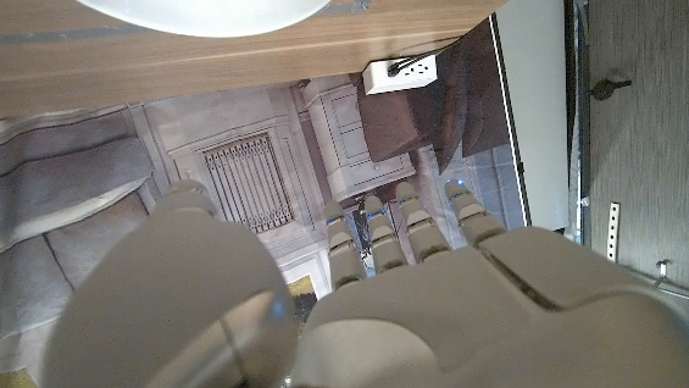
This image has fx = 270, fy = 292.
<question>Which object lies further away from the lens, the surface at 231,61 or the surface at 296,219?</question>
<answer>surface at 296,219</answer>
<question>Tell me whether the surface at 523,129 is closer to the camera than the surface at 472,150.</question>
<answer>no</answer>
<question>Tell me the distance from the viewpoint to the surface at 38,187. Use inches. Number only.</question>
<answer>20.4</answer>
